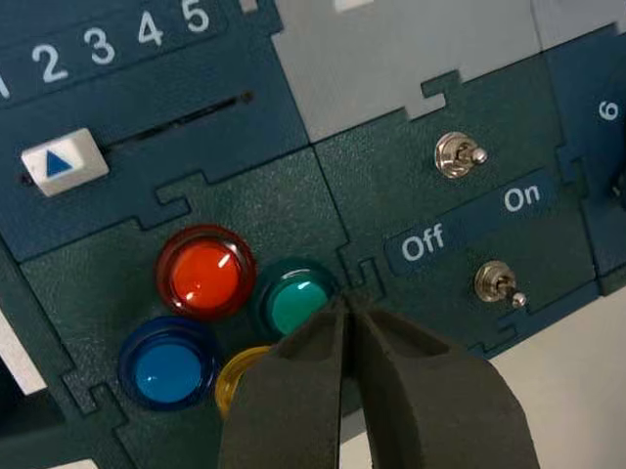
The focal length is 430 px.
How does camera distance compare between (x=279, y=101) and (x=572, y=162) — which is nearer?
(x=279, y=101)

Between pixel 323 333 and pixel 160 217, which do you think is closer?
pixel 323 333

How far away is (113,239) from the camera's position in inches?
5.25

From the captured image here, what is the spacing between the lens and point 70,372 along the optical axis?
0.444 ft

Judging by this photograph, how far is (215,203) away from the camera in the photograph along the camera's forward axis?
13.9 centimetres

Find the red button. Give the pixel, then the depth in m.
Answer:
(206, 273), 0.134 m

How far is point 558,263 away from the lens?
0.581 ft

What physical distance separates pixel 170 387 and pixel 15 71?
104 mm

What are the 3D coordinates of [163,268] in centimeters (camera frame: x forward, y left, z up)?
(13.5, 4.7, -1.1)

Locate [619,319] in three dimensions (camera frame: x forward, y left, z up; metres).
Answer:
(0.301, -0.222, -0.062)

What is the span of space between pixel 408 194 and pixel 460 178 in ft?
0.074

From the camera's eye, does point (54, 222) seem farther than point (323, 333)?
Yes

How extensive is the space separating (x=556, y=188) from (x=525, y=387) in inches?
7.00

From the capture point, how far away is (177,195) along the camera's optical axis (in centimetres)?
13.6

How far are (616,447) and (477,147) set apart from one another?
1.016 ft

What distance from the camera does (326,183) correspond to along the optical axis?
5.85 inches

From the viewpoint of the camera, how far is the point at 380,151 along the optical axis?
151 mm

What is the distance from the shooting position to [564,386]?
0.977 ft
